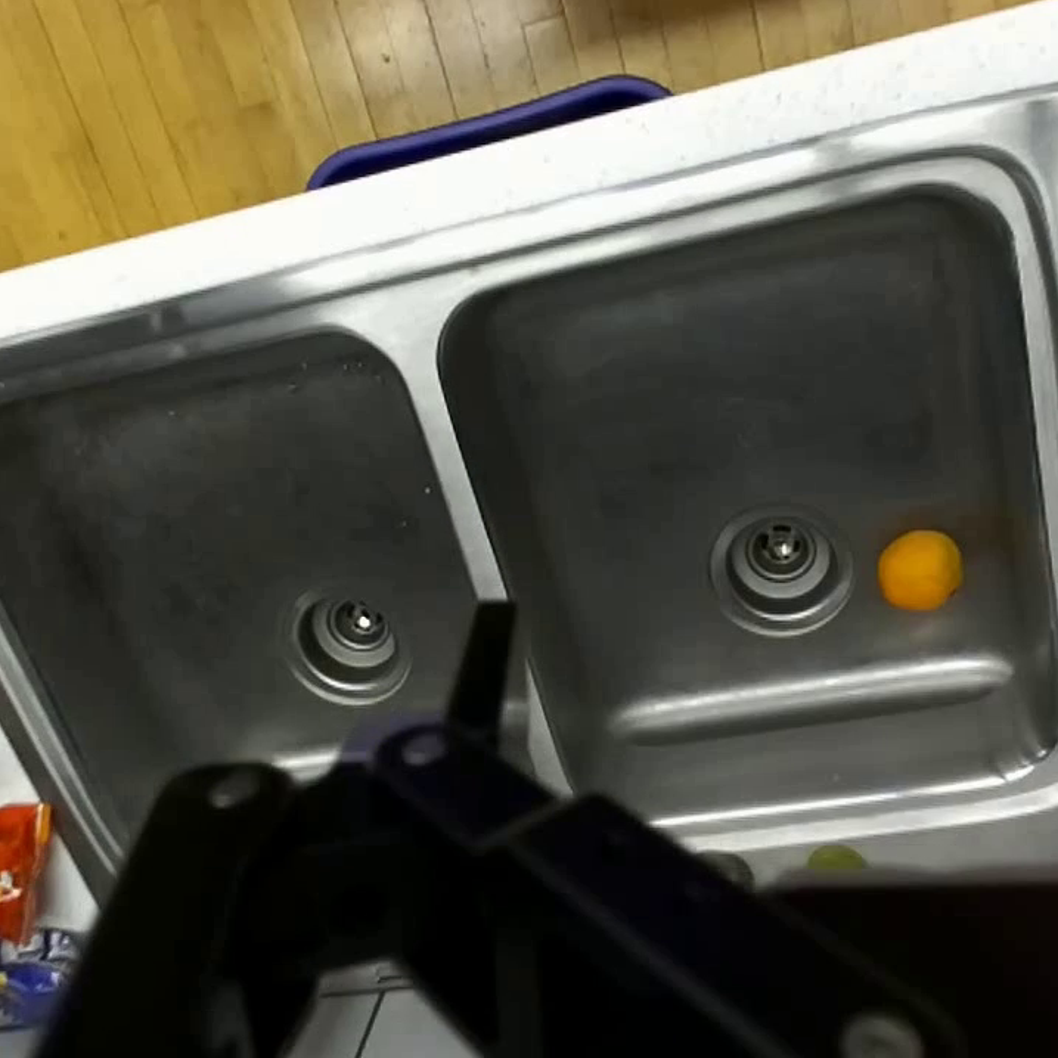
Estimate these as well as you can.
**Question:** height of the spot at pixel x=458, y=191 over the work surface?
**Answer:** 0 mm.

